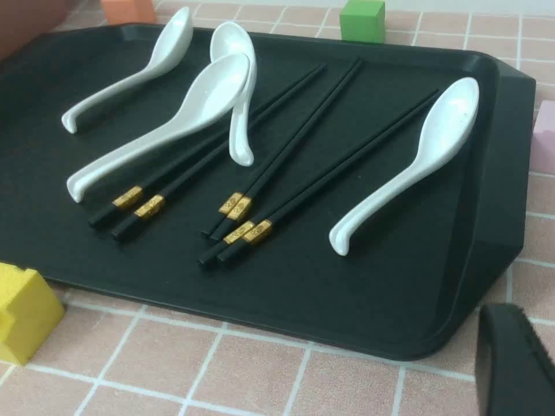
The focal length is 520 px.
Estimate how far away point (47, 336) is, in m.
0.27
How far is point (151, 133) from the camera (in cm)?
37.0
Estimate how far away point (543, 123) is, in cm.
34.2
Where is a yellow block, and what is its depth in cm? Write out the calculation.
Pixel: (5, 308)
Edge pixels: (0, 360), (21, 268)
Size in the image = √((21 − 0)² + (360 − 268)²) = 94 px
True size ≈ 4.7 cm
Distance = focal length × true size / size in the image = 520 × 4.7 / 94 = 26.0 cm
